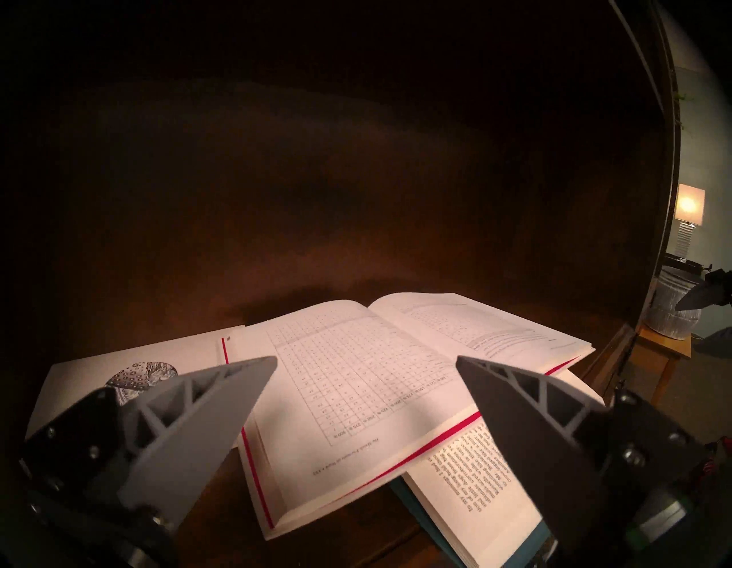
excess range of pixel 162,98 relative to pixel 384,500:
4.5 centimetres
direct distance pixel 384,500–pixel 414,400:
7.4 centimetres
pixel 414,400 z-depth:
19.4 centimetres
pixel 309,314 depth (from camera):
33.2 centimetres
